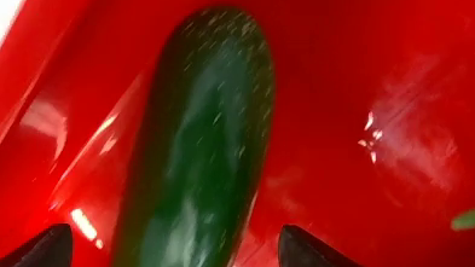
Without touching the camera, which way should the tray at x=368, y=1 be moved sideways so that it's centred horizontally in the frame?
left
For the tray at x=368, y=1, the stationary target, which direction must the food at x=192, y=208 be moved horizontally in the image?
right
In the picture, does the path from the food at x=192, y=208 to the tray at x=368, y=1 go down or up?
up
